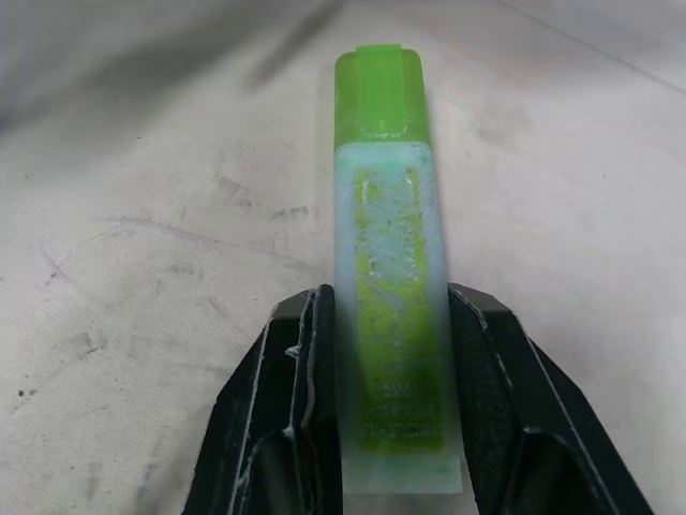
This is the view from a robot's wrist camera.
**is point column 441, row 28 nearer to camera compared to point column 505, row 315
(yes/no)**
No

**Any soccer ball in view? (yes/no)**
No

